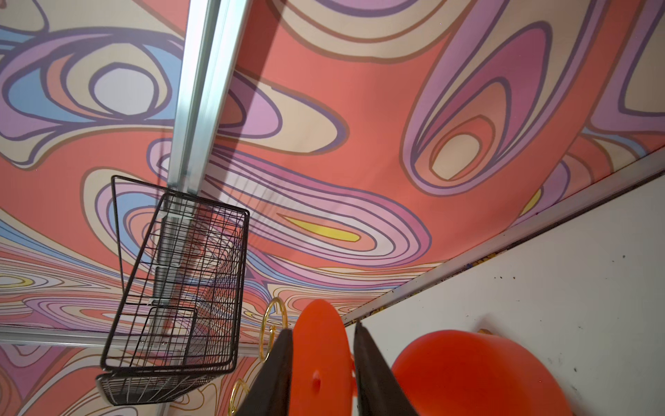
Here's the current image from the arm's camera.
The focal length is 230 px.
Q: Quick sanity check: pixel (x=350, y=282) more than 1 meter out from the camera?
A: nope
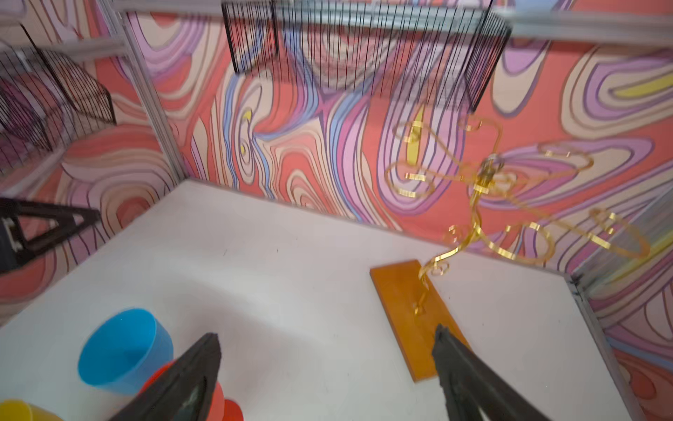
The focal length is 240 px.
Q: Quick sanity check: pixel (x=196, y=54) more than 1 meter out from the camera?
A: nope
